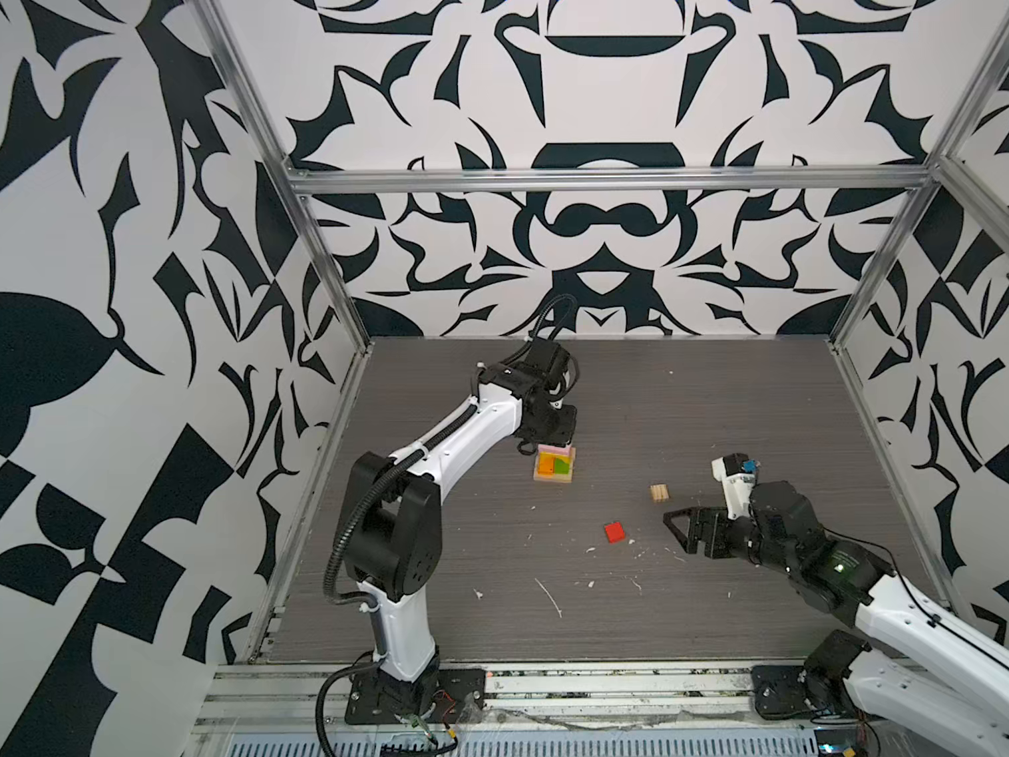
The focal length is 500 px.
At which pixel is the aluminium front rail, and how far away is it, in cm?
(561, 715), 74.5 cm
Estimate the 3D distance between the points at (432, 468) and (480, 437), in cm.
8.7
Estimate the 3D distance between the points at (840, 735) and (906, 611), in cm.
33.9
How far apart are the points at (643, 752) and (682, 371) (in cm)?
75.7
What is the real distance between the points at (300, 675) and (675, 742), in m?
0.579
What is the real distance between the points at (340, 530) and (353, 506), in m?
0.035
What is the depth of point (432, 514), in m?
0.507
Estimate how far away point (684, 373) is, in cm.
120.2
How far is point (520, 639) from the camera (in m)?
0.808
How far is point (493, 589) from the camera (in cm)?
85.6
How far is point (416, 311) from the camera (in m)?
1.217
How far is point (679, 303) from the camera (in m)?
1.213
